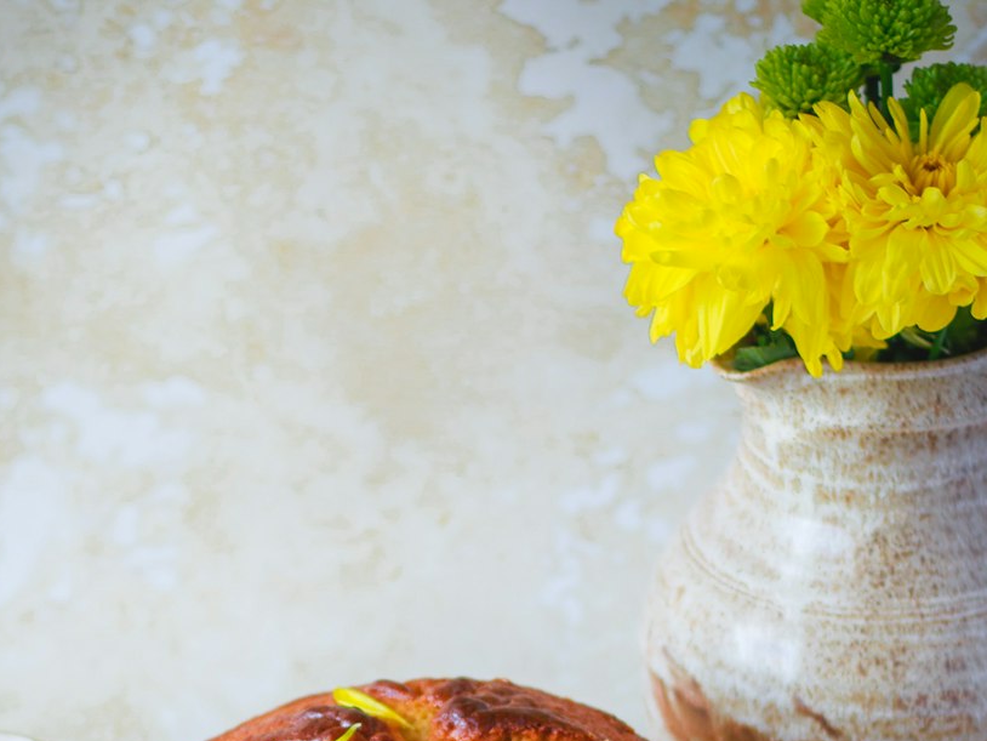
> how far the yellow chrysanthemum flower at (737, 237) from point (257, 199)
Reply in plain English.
The estimated distance from point (257, 199) to the yellow chrysanthemum flower at (737, 237) is 38.4 centimeters.
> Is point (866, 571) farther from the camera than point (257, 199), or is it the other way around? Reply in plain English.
Seen from the camera, of point (866, 571) and point (257, 199) the further one is point (257, 199).
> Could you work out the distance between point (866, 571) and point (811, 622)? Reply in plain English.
The segment joining point (866, 571) and point (811, 622) has a length of 2.7 centimeters.
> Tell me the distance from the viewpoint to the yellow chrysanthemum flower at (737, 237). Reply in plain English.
The range from the camera to the yellow chrysanthemum flower at (737, 237) is 100.4 centimeters.
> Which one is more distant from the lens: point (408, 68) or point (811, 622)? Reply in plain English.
Out of point (408, 68) and point (811, 622), the one further from the camera is point (408, 68).
